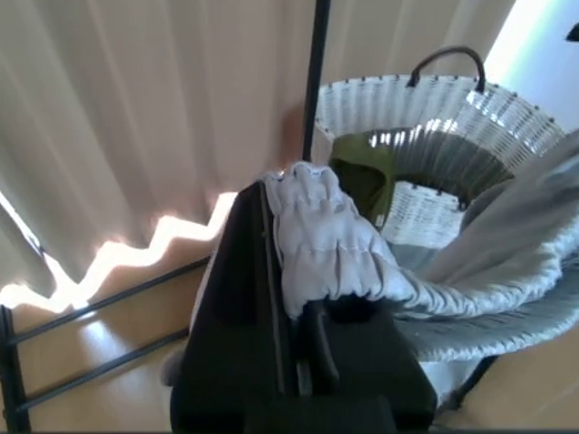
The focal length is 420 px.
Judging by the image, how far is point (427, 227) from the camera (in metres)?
0.781

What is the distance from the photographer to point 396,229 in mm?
794

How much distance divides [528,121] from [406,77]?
257 millimetres

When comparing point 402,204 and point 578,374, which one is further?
point 578,374

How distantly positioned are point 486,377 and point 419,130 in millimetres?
585

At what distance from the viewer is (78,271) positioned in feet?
3.341

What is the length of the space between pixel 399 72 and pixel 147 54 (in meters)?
0.681

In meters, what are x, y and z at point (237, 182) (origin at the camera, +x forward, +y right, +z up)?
(1.132, -0.142, 0.094)

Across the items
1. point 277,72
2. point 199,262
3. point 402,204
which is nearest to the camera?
point 402,204

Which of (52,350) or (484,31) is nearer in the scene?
(52,350)

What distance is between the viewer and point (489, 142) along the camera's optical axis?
3.167 feet

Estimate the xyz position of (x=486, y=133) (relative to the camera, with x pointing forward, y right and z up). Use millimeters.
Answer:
(954, 420, 181)

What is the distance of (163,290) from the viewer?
1068 millimetres

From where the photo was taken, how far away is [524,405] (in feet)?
3.235

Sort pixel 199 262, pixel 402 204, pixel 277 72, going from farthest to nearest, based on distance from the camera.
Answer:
1. pixel 199 262
2. pixel 277 72
3. pixel 402 204

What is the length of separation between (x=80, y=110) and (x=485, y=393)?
103.6 centimetres

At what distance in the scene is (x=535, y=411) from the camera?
0.979 metres

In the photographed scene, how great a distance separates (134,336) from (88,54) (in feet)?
2.123

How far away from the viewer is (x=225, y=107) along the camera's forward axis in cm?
93.2

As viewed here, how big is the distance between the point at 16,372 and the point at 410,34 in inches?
48.55

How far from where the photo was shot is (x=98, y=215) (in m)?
0.950

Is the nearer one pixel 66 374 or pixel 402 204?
pixel 402 204

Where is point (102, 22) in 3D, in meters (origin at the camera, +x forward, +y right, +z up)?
(0.665, -0.309, 0.322)
